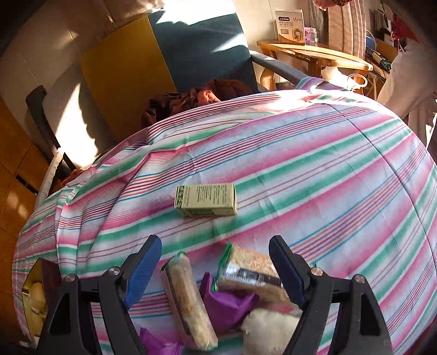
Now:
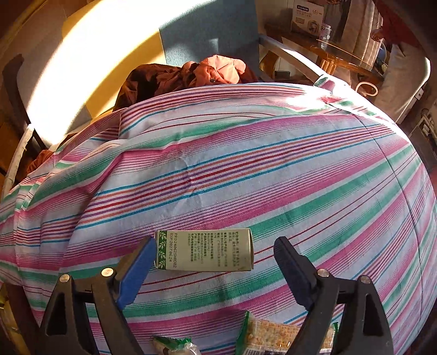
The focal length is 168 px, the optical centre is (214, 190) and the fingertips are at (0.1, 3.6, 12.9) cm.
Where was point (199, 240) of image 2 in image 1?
[203, 190]
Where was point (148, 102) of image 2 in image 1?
[164, 121]
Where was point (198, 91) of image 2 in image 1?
[197, 110]
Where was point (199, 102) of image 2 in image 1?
[199, 117]
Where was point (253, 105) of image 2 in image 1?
[239, 114]
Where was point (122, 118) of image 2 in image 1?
[148, 132]
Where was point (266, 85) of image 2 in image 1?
[248, 97]
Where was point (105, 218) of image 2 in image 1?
[138, 194]
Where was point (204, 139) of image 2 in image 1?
[204, 141]
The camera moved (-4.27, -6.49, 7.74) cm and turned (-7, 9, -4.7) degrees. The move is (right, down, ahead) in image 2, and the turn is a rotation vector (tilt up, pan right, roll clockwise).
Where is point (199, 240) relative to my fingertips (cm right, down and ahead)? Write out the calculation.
Same point in image 1: (203, 190)
Lens distortion: small
With the camera's turn undone = (203, 190) rotated by (7, -9, 4.7) degrees = (177, 167)
Shift in y = 167 - 240 = -73 px
Pixels from centre = 167 - 190 = -23 px
Depth = (focal length × move down - pixels from centre × move ahead) / shift = (168 × (-6.49) - (-23) × 7.74) / (-73) = (-1090.32 - (-178.02)) / (-73) = -912.3 / (-73) = 12.5 cm
Right of the camera = (x - centre x) × depth / focal length = (199 - 214) × 12.5 / 168 = -1.1 cm
Down from the camera = (y - centre y) × depth / focal length = (240 - 190) × 12.5 / 168 = 3.7 cm
Offset = (right, down, depth) - fingertips = (-1.1, 3.7, 12.5) - (0.1, 3.6, 12.9) = (-1.2, 0.1, -0.4) cm
If I closed now, would that point be between the fingertips? yes
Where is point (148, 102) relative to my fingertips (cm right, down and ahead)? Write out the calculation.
Same point in image 1: (164, 121)
Lens distortion: significant, but it mostly cancels in the depth
With the camera's turn undone = (164, 121) rotated by (7, -9, 4.7) degrees = (137, 85)
Shift in y = 85 - 102 = -17 px
Pixels from centre = 85 - 190 = -105 px
Depth = (focal length × move down - pixels from centre × move ahead) / shift = (168 × (-6.49) - (-105) × 7.74) / (-17) = (-1090.32 - (-812.7)) / (-17) = -277.62 / (-17) = 16.3 cm
Right of the camera ≈ -7.6 cm
Down from the camera ≈ -10.1 cm
Offset = (right, down, depth) - fingertips = (-7.6, -10.1, 16.3) - (0.1, 3.6, 12.9) = (-7.7, -13.7, 3.4) cm
If I closed now, would that point be between the fingertips? no
